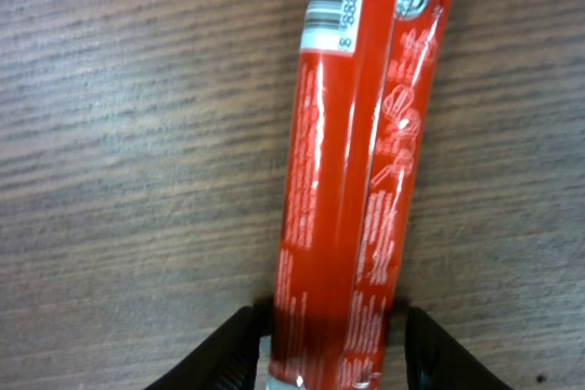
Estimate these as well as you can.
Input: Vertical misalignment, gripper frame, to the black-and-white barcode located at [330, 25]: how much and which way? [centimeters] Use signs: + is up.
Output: 7.3
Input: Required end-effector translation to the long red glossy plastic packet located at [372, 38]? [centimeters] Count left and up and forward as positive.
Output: [-0.8, 7.0, 0.3]
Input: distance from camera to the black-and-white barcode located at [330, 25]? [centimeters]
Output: 6.9
